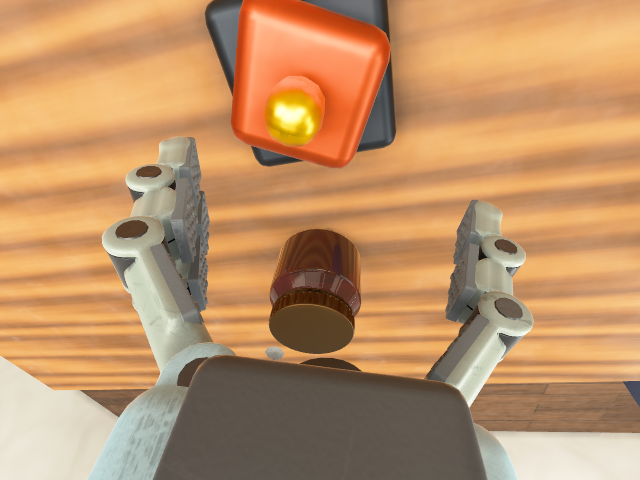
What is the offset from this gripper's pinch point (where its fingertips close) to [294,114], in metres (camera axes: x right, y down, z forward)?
(-0.018, -0.040, 0.002)

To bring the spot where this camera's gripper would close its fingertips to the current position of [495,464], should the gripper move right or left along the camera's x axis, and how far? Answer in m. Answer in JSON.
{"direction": "right", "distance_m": 0.021}

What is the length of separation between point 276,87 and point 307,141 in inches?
1.16

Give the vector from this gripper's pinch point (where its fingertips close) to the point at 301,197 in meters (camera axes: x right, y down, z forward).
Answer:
(-0.023, -0.020, 0.142)

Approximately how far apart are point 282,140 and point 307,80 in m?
0.034

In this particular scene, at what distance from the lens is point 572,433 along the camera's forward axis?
220.3 cm

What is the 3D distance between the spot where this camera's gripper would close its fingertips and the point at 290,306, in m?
0.125

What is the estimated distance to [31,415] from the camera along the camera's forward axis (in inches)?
84.59

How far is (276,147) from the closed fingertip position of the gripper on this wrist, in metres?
0.082

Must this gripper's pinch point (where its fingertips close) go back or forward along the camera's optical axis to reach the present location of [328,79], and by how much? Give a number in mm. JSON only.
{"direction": "forward", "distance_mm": 31}

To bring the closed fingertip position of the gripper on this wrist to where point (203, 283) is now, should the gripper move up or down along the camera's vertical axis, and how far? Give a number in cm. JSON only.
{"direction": "down", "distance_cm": 3.4}

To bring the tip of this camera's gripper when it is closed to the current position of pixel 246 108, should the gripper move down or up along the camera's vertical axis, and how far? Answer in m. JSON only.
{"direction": "up", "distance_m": 0.061}

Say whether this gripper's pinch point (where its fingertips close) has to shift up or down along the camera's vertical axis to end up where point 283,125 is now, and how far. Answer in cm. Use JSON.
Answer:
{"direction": "up", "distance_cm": 3.6}

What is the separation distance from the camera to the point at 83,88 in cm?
24.1

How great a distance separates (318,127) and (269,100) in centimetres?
2.6

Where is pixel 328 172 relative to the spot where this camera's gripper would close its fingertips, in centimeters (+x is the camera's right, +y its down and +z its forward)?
(0.1, -3.9, 12.3)

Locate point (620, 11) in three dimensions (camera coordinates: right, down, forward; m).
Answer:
(0.176, -0.133, 0.185)

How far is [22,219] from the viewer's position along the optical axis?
334 millimetres

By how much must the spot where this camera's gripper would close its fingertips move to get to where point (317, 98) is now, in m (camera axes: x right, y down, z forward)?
(-0.007, -0.050, 0.010)

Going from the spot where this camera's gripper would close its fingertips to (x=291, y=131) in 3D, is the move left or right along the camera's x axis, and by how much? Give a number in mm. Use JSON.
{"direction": "left", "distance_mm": 20}
